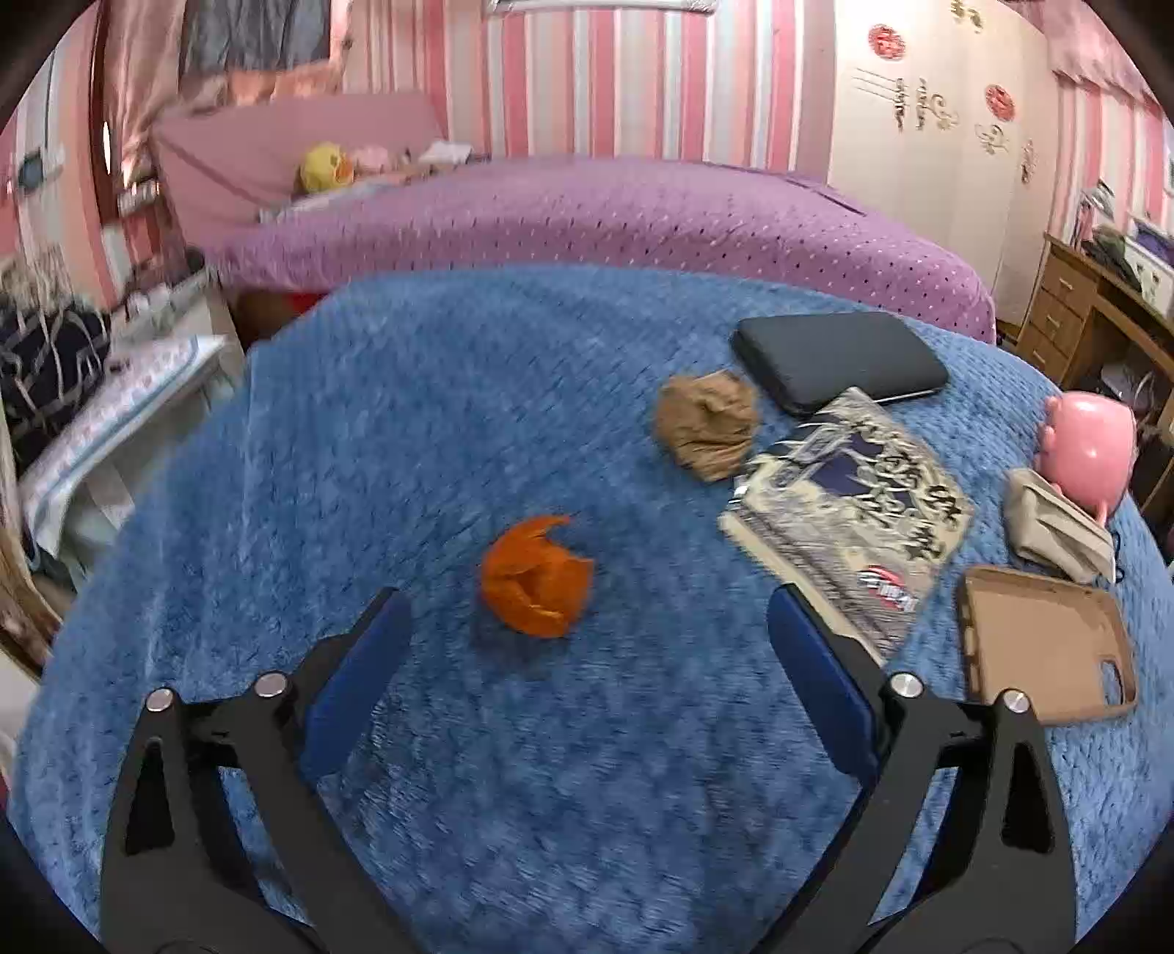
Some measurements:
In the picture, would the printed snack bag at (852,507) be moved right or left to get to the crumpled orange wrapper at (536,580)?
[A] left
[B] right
[A] left

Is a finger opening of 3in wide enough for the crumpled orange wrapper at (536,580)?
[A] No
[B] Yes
[B] Yes

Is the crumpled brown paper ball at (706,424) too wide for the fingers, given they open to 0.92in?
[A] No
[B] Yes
[B] Yes

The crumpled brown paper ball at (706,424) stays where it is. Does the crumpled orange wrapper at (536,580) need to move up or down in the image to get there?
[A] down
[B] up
[B] up

